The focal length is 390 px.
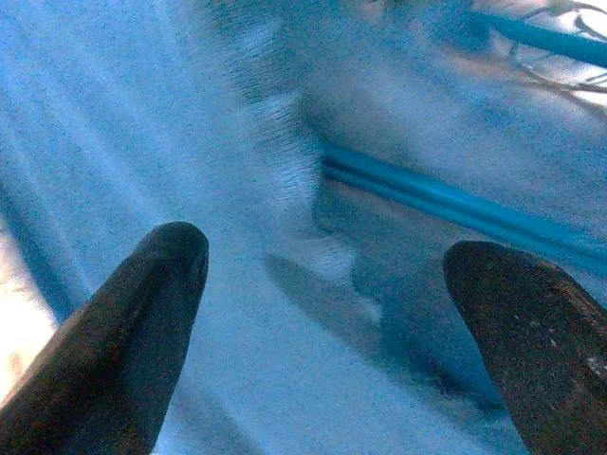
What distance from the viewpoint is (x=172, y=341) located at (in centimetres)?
7.7

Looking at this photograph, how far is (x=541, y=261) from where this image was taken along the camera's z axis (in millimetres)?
77

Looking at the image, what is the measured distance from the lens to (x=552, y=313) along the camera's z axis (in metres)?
0.07

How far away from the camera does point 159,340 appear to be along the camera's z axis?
7.1cm

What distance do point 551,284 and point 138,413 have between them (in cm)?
7.7

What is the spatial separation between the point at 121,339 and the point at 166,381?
22 mm

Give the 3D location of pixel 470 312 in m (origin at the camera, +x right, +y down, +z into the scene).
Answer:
(0.038, 0.020, 0.091)

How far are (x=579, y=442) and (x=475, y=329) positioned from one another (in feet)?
0.10

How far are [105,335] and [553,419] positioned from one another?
0.07 metres

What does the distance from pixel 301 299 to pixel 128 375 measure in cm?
7.5

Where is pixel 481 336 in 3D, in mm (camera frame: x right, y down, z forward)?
(39, 25, 86)

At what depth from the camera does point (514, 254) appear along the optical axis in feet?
0.27

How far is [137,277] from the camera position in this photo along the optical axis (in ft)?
0.23

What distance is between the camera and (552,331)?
65 millimetres

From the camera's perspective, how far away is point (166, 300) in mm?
72

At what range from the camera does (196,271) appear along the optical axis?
86 millimetres

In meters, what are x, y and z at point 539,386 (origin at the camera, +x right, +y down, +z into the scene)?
(0.041, 0.028, 0.068)

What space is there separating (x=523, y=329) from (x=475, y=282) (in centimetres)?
1.8
